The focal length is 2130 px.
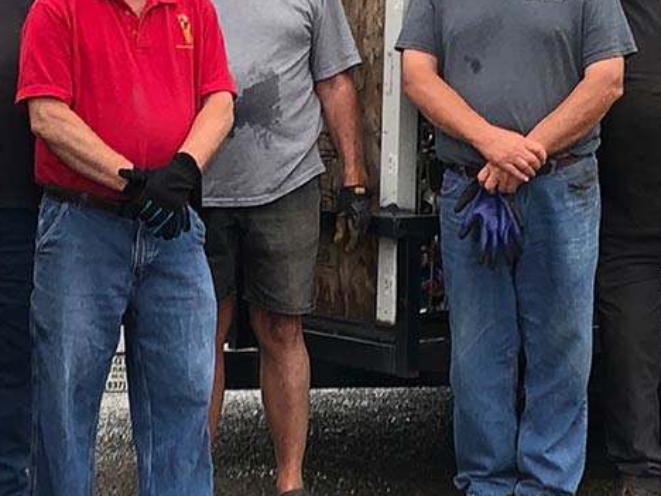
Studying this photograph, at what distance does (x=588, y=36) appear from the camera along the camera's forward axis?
6.34 meters

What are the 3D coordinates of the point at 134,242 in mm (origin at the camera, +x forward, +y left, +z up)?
(5827, 535, 15)

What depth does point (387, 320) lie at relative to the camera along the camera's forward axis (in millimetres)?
6691

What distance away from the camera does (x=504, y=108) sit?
6.31 meters

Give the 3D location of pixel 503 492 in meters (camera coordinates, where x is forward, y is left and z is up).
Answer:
(6.52, -0.52, -0.74)

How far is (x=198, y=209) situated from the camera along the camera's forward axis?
620 centimetres

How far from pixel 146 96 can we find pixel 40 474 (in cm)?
109

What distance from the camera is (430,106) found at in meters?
6.33

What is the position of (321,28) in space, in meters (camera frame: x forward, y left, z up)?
(6.51, 0.03, 0.67)

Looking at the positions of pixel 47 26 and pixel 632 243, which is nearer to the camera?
pixel 47 26

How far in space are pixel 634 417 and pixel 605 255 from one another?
1.70 feet

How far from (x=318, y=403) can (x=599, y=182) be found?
266 centimetres

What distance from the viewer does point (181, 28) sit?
582 cm

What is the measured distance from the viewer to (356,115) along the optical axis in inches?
260

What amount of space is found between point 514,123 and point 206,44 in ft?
3.27

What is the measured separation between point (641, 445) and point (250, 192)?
1481 millimetres

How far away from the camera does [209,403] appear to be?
6255 mm

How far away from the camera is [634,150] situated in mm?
6701

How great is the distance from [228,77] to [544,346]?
131 cm
